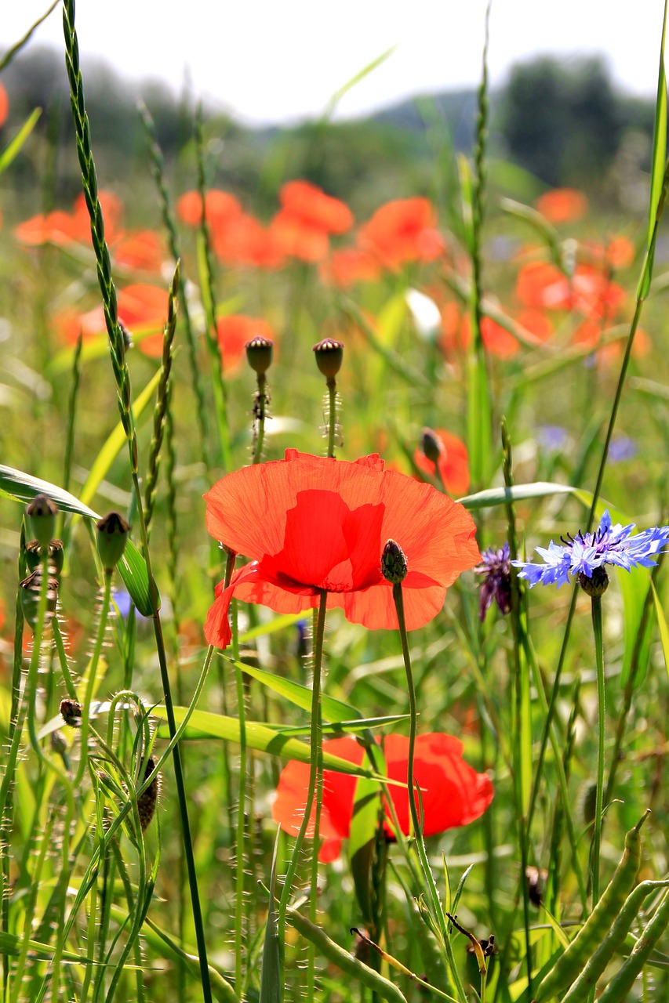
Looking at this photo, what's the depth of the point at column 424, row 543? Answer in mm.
451 mm
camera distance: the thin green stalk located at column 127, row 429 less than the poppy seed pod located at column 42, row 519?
no
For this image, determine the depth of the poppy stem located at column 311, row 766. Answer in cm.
42.3 cm
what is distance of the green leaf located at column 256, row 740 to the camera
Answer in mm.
483 mm
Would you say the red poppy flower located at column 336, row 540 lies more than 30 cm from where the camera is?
yes
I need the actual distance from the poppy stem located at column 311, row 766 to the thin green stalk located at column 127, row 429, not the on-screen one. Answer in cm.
11.0 cm
